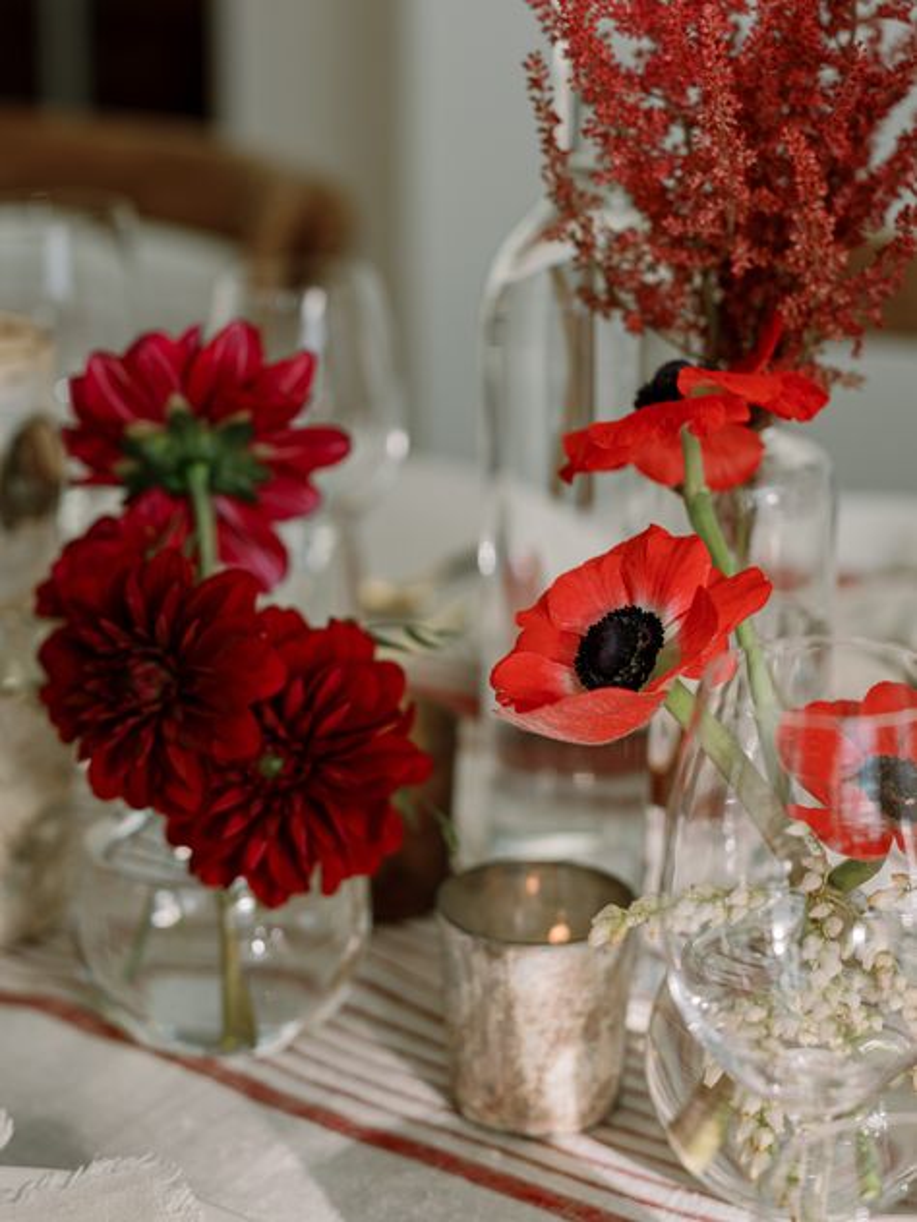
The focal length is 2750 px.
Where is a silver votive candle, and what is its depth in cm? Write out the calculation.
Pixel: (532, 996)
Endpoints: (523, 863), (542, 1134)
Size in the image = √((542 − 523)² + (1134 − 863)²) = 272 px
Real size ≈ 7.0 cm
Depth = focal length × real size ÷ size in the image = 2750 × 7.0 ÷ 272 = 70.8 cm
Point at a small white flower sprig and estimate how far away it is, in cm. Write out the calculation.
Pixel: (678, 911)
Endpoints: (592, 927), (767, 896)
Size in the image = √((767 − 592)² + (927 − 896)²) = 178 px
Real size ≈ 4.1 cm
Depth = focal length × real size ÷ size in the image = 2750 × 4.1 ÷ 178 = 63.3 cm
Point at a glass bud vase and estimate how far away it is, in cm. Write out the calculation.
Pixel: (550, 532)
Endpoints: (556, 62), (556, 857)
Size in the image = 857 − 62 = 795 px
Real size ≈ 25.0 cm
Depth = focal length × real size ÷ size in the image = 2750 × 25.0 ÷ 795 = 86.5 cm
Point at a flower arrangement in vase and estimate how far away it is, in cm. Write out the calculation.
Pixel: (211, 689)
Endpoints: (188, 335), (235, 1048)
Size in the image = √((235 − 188)² + (1048 − 335)²) = 715 px
Real size ≈ 18.0 cm
Depth = focal length × real size ÷ size in the image = 2750 × 18.0 ÷ 715 = 69.2 cm
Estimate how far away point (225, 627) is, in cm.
67.7
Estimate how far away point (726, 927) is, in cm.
65.2
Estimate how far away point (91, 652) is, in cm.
69.4
